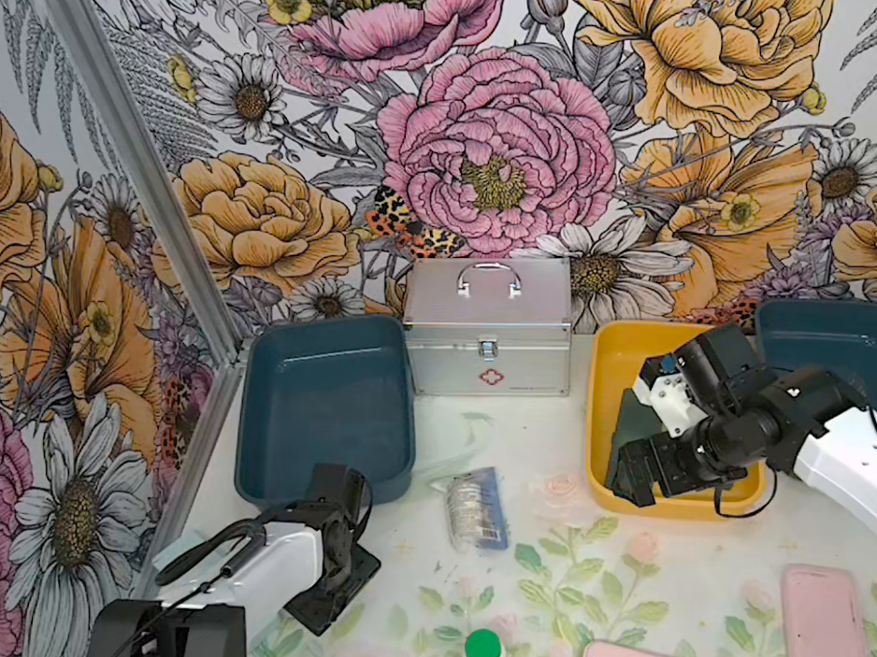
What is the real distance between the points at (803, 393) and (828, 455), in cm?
5.8
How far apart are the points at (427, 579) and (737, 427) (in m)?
0.527
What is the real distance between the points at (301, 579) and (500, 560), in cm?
38.0
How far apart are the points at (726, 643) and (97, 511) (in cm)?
82.1
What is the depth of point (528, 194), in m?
1.058
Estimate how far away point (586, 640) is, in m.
0.896
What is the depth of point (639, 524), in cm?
101.1
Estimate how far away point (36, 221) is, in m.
0.803
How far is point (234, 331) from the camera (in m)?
1.256
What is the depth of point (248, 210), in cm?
108.0
